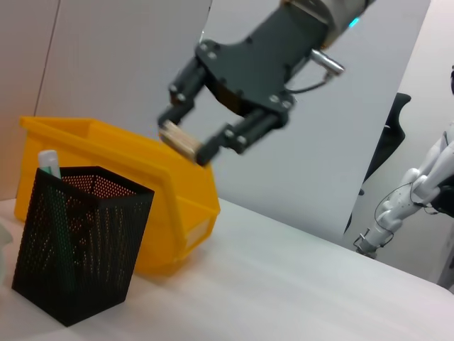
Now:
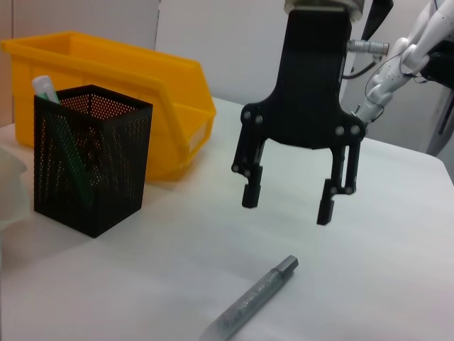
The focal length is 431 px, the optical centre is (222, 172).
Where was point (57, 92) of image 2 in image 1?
[61, 168]
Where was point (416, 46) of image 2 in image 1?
[427, 177]
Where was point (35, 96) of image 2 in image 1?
[38, 169]
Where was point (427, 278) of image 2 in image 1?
out of view
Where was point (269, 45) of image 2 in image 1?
[281, 155]
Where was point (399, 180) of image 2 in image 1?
[407, 308]
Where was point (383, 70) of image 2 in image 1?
[393, 197]
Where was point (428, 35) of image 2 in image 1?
[439, 168]
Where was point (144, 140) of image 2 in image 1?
[139, 226]
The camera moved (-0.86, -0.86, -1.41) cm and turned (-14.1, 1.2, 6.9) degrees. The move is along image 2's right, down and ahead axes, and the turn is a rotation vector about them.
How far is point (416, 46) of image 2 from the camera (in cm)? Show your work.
Same point in image 1: (427, 177)
Lens distortion: small
With the camera's turn undone = (427, 177) rotated by (14.1, -1.2, -6.9) degrees = (416, 45)
Shift in y = 45 - 46 = -1 px, too small to triangulate
Estimated depth ≈ 185.8 cm
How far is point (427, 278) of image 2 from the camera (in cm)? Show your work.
Same point in image 1: out of view, so can't triangulate
Estimated depth ≈ 42.7 cm
